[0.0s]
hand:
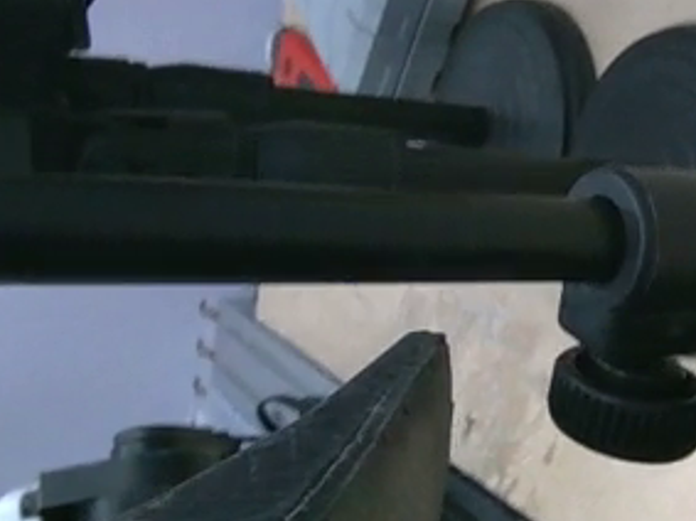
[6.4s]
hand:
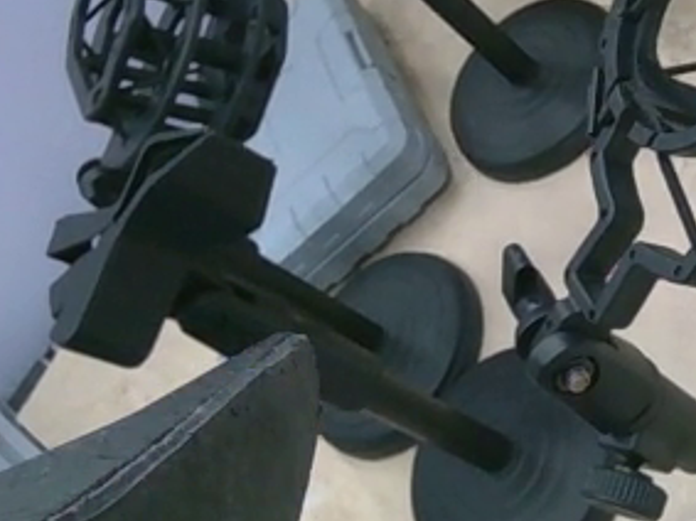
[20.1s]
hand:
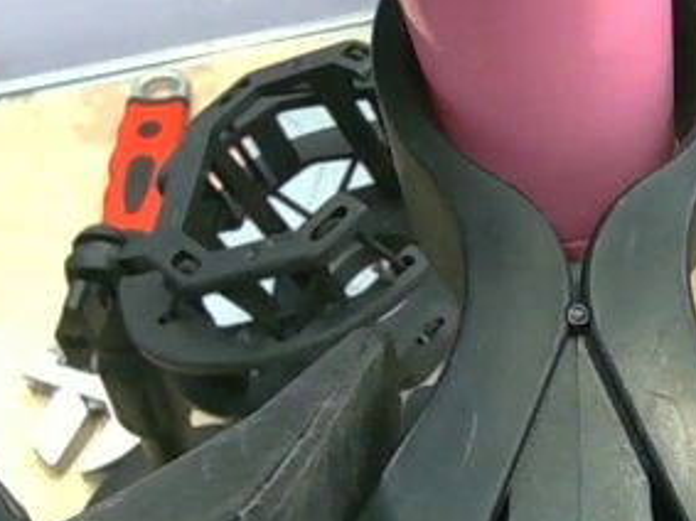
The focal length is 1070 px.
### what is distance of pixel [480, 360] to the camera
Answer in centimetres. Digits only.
11.6

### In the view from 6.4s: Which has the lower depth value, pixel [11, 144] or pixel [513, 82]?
pixel [513, 82]

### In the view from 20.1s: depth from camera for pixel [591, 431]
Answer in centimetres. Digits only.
11.1

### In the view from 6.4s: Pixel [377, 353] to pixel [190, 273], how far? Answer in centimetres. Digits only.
20.7

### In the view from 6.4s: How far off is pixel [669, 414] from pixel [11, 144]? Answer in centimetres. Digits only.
64.3

